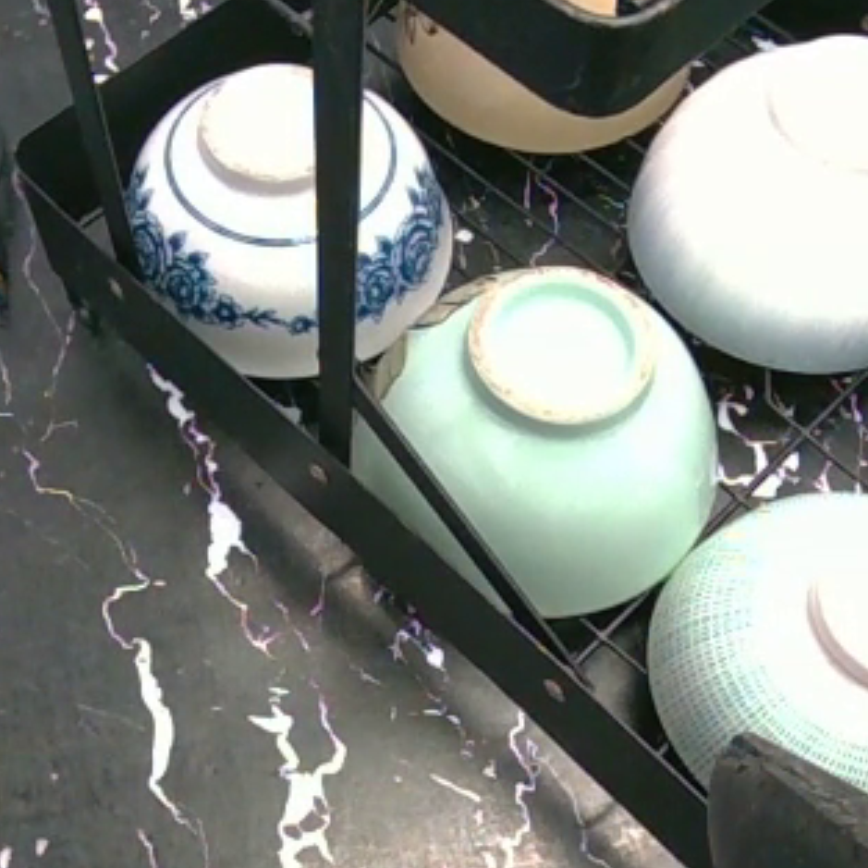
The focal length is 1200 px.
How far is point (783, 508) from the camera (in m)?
0.352
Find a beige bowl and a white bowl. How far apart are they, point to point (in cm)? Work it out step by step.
Beige bowl: at (475, 98), depth: about 43.5 cm
White bowl: at (811, 181), depth: about 36.9 cm
Difference in the image plane: about 11.2 cm
Depth difference = 43.5 - 36.9 = 6.6 cm
Total distance = sqrt(difference in the image plane^2 + depth difference^2) = sqrt(11.2^2 + 6.6^2) = 13.0 cm
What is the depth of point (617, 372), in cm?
33.9
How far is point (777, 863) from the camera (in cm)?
12.6
